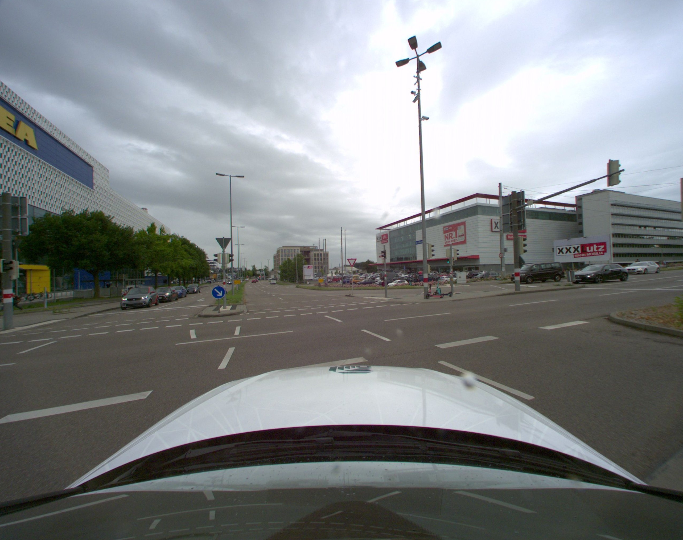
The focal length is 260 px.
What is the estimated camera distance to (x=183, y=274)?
70702mm

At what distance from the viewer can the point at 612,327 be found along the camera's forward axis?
18.6 ft

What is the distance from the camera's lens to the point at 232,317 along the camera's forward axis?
11583mm

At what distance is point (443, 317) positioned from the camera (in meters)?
8.36

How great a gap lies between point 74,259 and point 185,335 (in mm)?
33496

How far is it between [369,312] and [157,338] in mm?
7139

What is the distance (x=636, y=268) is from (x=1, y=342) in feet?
161

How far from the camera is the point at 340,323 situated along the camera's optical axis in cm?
834

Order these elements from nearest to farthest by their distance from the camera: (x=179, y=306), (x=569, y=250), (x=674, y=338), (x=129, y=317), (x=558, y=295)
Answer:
1. (x=674, y=338)
2. (x=558, y=295)
3. (x=129, y=317)
4. (x=179, y=306)
5. (x=569, y=250)

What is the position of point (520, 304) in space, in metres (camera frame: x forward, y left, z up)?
(10.21, -7.21, -1.37)

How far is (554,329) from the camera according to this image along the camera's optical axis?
587 cm

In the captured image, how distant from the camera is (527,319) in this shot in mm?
7203

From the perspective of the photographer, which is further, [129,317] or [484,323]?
[129,317]

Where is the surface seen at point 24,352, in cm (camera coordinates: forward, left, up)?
(698, 830, -214)

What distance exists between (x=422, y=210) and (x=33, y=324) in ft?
72.2

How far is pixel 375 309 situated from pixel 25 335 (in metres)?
13.4

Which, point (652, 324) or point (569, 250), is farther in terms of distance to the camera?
point (569, 250)

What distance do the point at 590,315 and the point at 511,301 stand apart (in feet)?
14.1

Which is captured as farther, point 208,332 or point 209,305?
point 209,305

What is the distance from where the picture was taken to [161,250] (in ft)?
172

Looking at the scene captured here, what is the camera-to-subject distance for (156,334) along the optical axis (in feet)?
28.0

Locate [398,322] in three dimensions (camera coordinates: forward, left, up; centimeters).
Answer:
(794, -176, -159)

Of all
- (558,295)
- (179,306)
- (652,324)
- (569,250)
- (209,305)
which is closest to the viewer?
(652,324)
